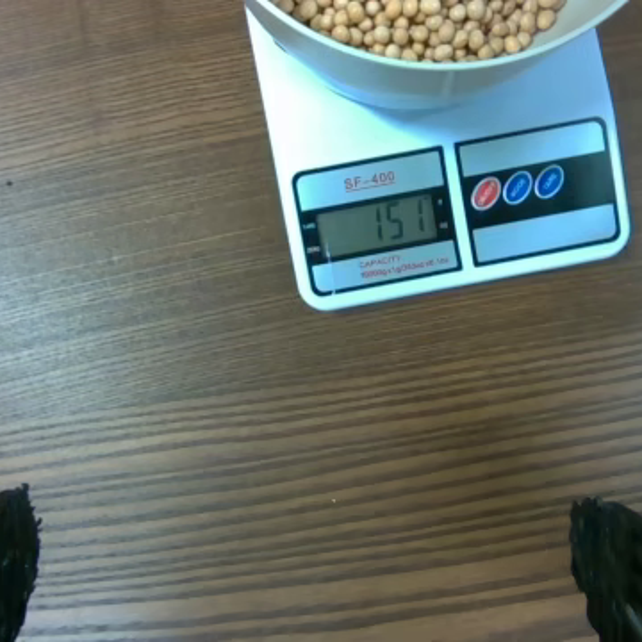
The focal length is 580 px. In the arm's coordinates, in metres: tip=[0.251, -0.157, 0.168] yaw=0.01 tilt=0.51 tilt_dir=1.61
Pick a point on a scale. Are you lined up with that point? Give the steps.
Scale: at (450, 213)
Going straight down, the gripper lands at: (323, 415)
Gap right in the image ≈ 0.056 m
Gap up in the image ≈ 0.091 m
Image right, in the arm's axes = (cos(yaw), sin(yaw)) = (cos(0.01), sin(0.01)) = (1.000, 0.010)
Image up, in the arm's axes = (-sin(yaw), cos(yaw)) = (-0.010, 1.000)
Move = gap right × image right + gap up × image up = 0.056 × (1.000, 0.010) + 0.091 × (-0.010, 1.000) = (0.055, 0.092) m
New position = tip + move = (0.251, -0.157) + (0.055, 0.092) = (0.306, -0.065) m
Distance to move = √(0.055² + 0.092²) = 0.107 m
Lined up (within 0.02 m)? 0.107 ≥ 0.02, so no
